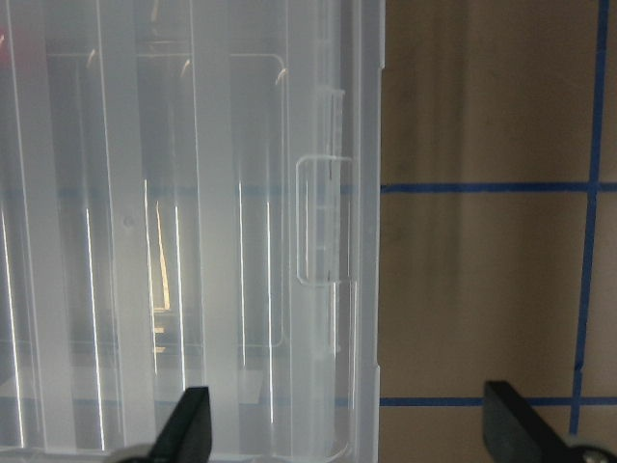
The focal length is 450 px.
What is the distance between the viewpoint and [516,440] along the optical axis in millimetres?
122

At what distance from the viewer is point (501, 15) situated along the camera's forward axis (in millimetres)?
449

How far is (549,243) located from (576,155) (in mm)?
95

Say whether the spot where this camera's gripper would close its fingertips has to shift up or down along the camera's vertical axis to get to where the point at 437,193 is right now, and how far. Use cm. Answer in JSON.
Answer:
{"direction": "up", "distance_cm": 9.8}

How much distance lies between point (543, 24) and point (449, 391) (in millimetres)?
398

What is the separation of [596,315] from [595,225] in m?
0.100

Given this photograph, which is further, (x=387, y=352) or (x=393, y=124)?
(x=387, y=352)

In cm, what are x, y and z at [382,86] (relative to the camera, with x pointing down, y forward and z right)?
(-14.9, 45.9, 7.3)

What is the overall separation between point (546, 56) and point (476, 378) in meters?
0.349

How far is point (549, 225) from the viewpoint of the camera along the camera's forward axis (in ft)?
1.560

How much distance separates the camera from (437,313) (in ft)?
1.608

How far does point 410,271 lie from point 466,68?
216 millimetres

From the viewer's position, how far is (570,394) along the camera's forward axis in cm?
49.9

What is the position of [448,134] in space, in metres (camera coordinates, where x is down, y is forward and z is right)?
(-0.100, 0.465, 0.143)

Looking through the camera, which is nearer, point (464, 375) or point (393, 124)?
point (393, 124)

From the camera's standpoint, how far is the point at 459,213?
47.5cm

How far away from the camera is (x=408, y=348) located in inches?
19.51

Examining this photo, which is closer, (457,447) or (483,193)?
(483,193)

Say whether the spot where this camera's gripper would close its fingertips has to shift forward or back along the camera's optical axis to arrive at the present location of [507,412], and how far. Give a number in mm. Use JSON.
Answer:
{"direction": "back", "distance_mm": 34}

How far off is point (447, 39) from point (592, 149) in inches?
7.47

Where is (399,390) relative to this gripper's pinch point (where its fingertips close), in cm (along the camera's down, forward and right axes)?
(12.0, 34.2, 8.8)

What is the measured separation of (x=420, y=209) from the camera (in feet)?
1.560

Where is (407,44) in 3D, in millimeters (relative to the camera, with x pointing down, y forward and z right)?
(-189, 453, 98)

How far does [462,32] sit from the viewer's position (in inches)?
17.77

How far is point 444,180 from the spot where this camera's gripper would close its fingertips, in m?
0.355
